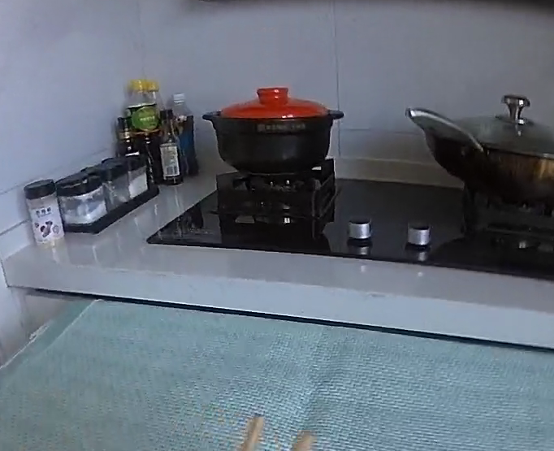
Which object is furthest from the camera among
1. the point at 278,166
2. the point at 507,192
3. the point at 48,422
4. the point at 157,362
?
the point at 278,166

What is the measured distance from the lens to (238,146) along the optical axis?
0.859 m

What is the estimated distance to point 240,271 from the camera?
672 millimetres

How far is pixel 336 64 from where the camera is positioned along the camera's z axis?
3.565ft

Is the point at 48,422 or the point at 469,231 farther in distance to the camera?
the point at 469,231

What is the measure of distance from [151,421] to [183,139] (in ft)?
2.639

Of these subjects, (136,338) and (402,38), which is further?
(402,38)

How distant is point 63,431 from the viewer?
17.89 inches

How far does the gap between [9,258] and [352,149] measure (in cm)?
76.2

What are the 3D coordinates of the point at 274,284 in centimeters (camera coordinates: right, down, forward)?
(-0.3, 7.5, 63.6)

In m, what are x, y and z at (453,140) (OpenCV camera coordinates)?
(0.266, -0.136, 0.721)

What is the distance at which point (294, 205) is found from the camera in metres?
0.864

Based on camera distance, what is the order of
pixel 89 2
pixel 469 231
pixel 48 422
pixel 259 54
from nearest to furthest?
1. pixel 48 422
2. pixel 469 231
3. pixel 89 2
4. pixel 259 54

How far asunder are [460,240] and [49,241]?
682mm

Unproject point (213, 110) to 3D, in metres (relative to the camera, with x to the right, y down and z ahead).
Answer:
(-0.150, -0.282, 1.192)

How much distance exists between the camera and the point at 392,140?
1109 millimetres

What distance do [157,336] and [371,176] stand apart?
690mm

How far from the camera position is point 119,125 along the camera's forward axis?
1.079 m

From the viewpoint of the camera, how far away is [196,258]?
71.9 centimetres

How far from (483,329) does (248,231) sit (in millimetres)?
399

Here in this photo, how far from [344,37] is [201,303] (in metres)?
0.706

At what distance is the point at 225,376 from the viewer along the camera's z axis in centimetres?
53.8

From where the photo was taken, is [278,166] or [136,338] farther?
[278,166]
